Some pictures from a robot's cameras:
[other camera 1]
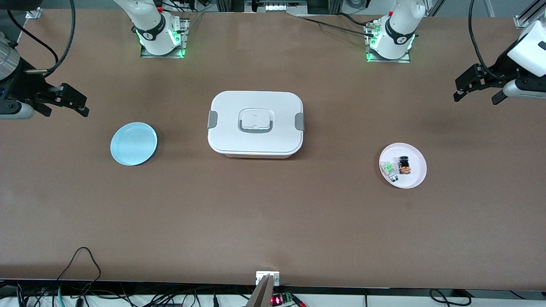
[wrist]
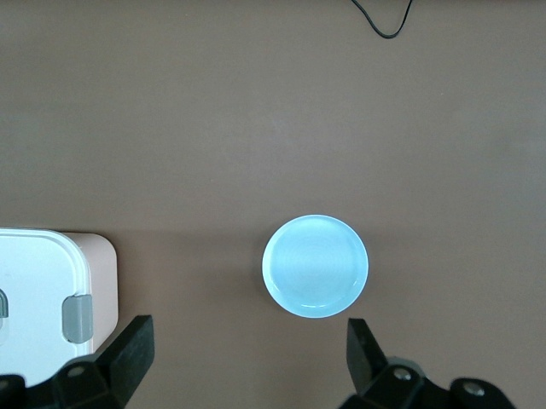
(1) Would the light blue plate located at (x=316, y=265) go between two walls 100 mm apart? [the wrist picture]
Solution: nope
